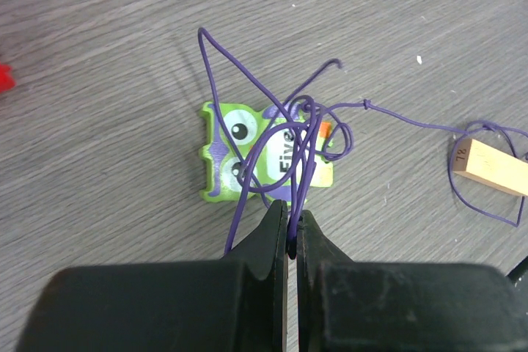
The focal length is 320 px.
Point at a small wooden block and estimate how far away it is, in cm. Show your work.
Pixel: (486, 165)
Edge pixels: (488, 186), (501, 152)
Apparent size = √((501 - 488)² + (186 - 152)²) = 36 px
True size ≈ 2.7 cm
Depth = focal length · true size / apparent size = 320 · 2.7 / 36 = 24.0 cm
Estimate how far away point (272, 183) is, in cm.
16.1
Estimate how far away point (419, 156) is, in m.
0.222
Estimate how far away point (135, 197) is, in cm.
15.4
